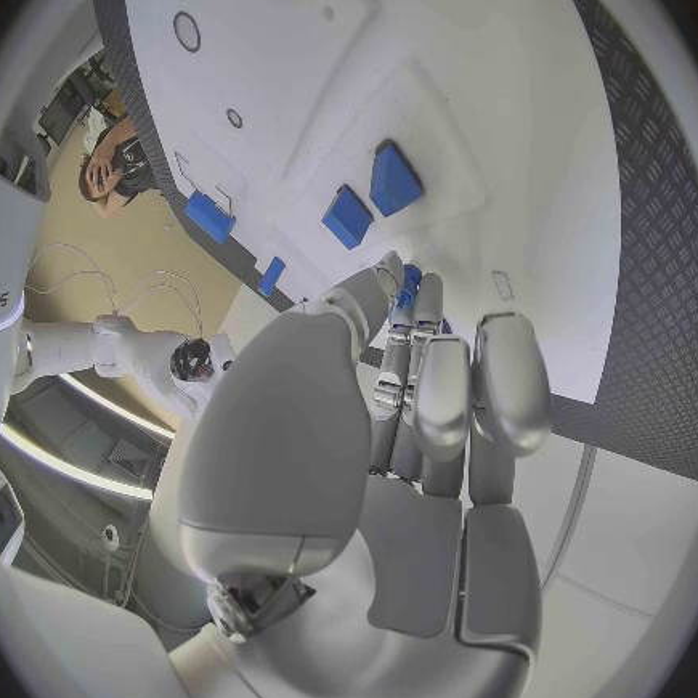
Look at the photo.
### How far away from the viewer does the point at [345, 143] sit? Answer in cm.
Around 8 centimetres.

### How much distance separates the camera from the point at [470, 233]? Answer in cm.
It's 9 centimetres away.

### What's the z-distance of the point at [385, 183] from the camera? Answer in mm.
It's 70 millimetres away.

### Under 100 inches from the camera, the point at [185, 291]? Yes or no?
yes

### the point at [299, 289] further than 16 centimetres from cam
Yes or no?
yes

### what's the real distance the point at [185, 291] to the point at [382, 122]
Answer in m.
Around 2.33 metres, point to point.

